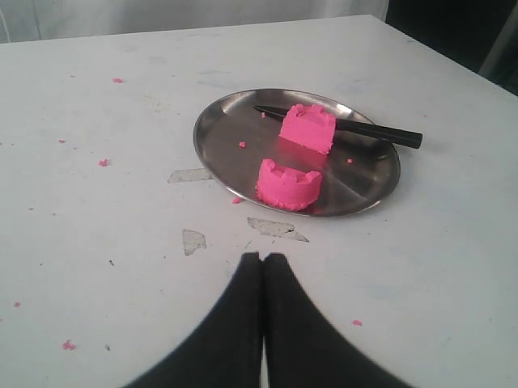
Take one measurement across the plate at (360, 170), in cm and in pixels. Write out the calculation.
Actual size ≈ 25.4 cm
Edge pixels: (193, 137), (399, 167)
Size in pixels = sqrt((399 - 193)^2 + (167 - 137)^2) = 208 px
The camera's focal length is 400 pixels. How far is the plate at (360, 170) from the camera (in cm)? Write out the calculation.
Depth = focal length * actual size / size in pixels = 400 * 25.4 / 208 = 48.8 cm
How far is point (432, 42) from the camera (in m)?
1.971
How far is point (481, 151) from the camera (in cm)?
57.7
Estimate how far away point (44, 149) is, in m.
0.439
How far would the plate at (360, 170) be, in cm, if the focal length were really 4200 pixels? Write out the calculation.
Depth = focal length * actual size / size in pixels = 4200 * 25.4 / 208 = 512.9 cm
